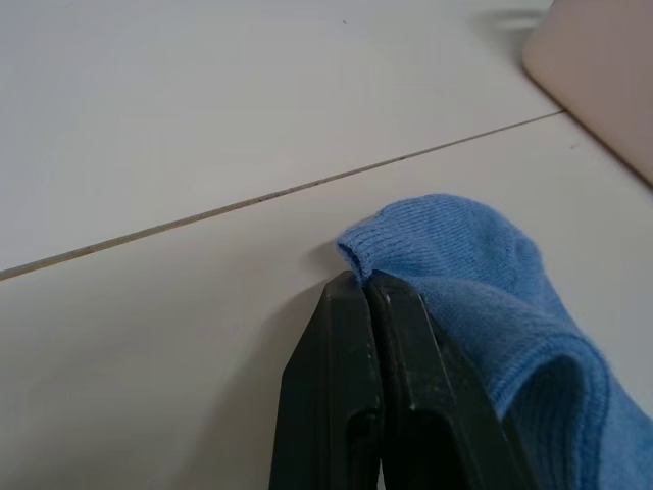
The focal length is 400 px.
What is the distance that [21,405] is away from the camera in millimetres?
79

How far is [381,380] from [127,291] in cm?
6.9

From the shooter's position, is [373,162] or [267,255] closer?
[267,255]

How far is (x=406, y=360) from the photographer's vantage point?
0.061 meters

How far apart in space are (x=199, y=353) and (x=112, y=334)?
0.066 ft

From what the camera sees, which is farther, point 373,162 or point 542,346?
point 373,162

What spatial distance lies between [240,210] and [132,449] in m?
0.069

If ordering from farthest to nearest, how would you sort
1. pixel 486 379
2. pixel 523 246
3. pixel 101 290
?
pixel 523 246
pixel 101 290
pixel 486 379

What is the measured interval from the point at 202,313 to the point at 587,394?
83 millimetres

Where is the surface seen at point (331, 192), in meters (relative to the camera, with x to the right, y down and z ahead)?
(0.001, -0.017, 0.141)

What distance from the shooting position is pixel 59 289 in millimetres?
95

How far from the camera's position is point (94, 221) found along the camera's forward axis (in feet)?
0.352

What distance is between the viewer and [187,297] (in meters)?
0.103

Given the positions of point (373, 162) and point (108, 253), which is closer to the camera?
point (108, 253)

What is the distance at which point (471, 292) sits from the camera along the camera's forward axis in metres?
0.098

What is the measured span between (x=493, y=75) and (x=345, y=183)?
0.609 ft

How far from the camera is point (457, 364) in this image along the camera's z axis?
6.3 centimetres

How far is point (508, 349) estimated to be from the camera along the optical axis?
0.227 ft

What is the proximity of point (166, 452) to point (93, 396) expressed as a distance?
20mm

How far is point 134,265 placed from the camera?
104 millimetres

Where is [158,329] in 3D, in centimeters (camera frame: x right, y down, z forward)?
(-4.0, 2.1, 9.6)

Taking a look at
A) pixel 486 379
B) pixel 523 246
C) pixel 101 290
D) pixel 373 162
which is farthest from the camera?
pixel 373 162

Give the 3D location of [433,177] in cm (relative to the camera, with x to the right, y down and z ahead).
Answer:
(4.4, -2.7, 16.9)
